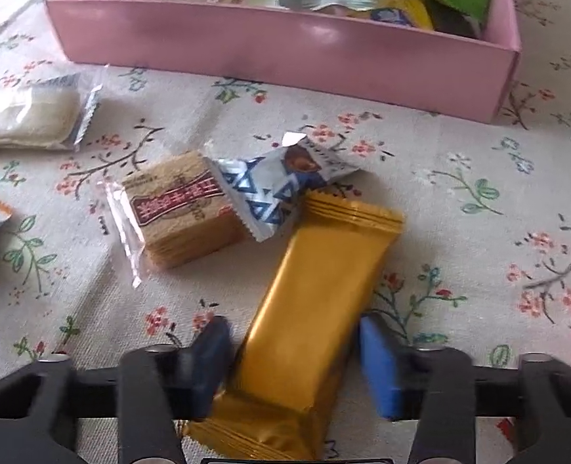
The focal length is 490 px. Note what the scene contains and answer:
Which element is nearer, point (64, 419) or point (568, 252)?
point (64, 419)

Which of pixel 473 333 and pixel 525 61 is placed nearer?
pixel 473 333

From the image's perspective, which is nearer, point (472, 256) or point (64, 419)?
point (64, 419)

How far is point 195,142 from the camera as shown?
0.724ft

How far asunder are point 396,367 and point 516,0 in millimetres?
322

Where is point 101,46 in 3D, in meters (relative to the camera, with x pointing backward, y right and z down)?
(-0.251, -0.105, -0.104)

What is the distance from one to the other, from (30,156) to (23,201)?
29 millimetres

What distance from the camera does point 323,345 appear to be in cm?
12.9

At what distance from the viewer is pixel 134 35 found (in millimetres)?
239

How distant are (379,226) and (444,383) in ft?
0.32

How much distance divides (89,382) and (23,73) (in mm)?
257

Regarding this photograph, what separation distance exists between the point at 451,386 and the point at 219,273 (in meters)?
0.12

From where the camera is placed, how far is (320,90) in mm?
241

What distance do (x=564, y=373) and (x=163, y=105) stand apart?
8.50 inches

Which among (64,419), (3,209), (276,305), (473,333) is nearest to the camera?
(64,419)

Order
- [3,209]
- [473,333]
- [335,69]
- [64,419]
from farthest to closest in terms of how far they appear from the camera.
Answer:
[335,69]
[3,209]
[473,333]
[64,419]

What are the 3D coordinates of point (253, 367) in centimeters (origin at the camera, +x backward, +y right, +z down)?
(-12.7, -0.9, 3.6)

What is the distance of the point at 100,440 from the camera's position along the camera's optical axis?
14.4 centimetres

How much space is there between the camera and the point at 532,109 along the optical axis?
0.23 m

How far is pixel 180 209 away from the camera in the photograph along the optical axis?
17.6 centimetres

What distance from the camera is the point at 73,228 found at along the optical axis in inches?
7.65

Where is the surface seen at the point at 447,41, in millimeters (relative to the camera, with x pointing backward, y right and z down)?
(-196, 72, -84)

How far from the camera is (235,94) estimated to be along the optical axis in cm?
24.2
